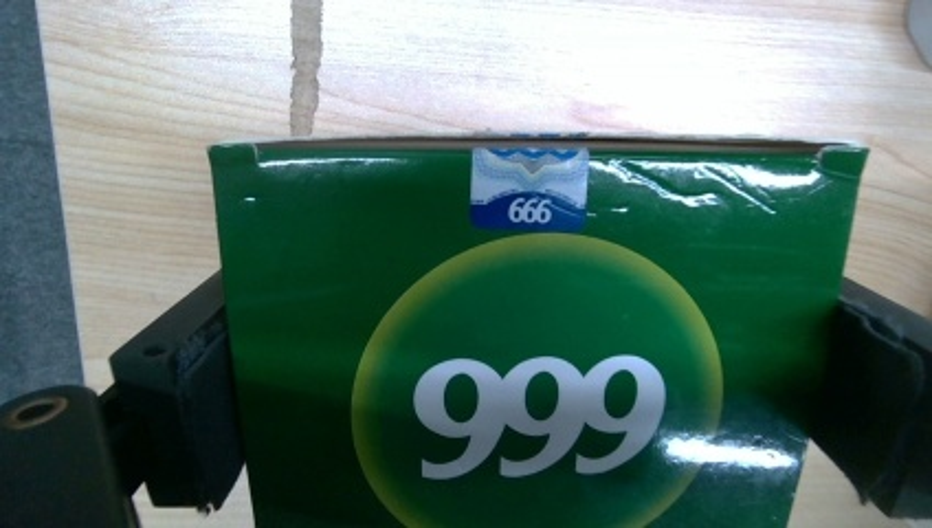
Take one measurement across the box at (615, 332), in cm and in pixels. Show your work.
Actual size ≈ 8.9 cm
Edges: (231, 332), (825, 332)
Apparent size = 825 - 231 = 594 px
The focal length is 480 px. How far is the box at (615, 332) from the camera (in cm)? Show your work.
Depth = focal length * actual size / apparent size = 480 * 8.9 / 594 = 7.2 cm
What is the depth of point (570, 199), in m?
0.065
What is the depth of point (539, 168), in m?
0.064
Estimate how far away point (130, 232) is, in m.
0.156
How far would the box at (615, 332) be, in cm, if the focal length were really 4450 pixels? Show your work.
Depth = focal length * actual size / apparent size = 4450 * 8.9 / 594 = 66.7 cm
